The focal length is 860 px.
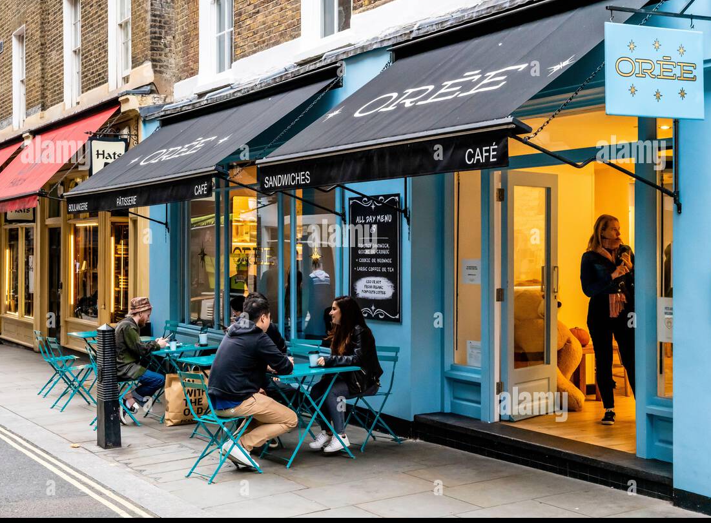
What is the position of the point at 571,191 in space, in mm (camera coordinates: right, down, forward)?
(2434, -792, 9693)

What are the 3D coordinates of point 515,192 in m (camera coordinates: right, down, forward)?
(1.59, -0.69, 8.58)

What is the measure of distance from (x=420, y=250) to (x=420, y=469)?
7.50 feet

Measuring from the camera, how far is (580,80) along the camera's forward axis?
6.86 metres

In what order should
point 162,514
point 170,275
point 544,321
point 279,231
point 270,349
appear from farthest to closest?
point 170,275, point 279,231, point 544,321, point 270,349, point 162,514

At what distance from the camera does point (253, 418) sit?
7369 mm

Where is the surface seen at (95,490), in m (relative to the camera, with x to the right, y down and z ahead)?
(-2.07, 1.83, 6.79)

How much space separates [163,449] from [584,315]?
5086mm

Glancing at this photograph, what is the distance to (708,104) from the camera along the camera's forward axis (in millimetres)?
5881

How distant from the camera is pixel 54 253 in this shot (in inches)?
709

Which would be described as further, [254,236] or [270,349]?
[254,236]

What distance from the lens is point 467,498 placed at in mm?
6435

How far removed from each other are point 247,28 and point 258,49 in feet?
1.48

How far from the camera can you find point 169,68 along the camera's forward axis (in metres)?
13.4

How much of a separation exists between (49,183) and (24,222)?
2849 mm

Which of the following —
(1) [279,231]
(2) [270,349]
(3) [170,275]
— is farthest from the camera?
(3) [170,275]

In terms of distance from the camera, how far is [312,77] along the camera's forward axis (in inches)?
390

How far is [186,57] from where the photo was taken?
1314 centimetres

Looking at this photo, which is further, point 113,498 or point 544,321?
point 544,321

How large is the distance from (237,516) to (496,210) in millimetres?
3990

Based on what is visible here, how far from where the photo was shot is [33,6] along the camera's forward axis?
18215mm

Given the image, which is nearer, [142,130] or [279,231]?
[279,231]

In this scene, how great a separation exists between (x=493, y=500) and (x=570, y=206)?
4.25m
